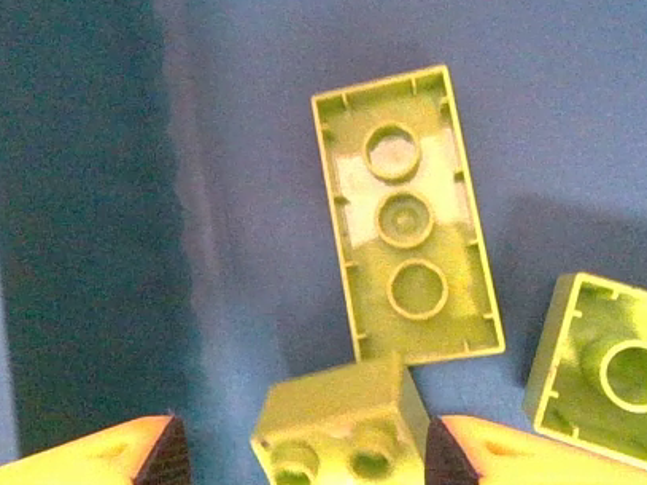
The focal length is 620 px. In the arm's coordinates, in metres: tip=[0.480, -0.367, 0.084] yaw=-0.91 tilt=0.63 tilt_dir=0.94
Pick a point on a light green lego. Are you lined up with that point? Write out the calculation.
Light green lego: at (340, 433)
Going straight down, the gripper lands at: (330, 420)
Gap right in the picture ≈ 0.001 m
Gap up in the picture ≈ -0.002 m
Picture right, in the arm's axes = (cos(yaw), sin(yaw)) = (cos(-0.91), sin(-0.91)) = (0.614, -0.790)
Picture up, in the arm's axes = (-sin(yaw), cos(yaw)) = (0.790, 0.614)
Move = gap right × picture right + gap up × picture up = 0.001 × (0.614, -0.790) + (-0.002) × (0.790, 0.614) = (-0.001, -0.002) m
Target = tip + move = (0.480, -0.367) + (-0.001, -0.002) = (0.479, -0.369) m
Distance to move = √((-0.001)² + (-0.002)²) = 0.002 m
Lined up (within 0.02 m)? 0.002 < 0.02, so yes
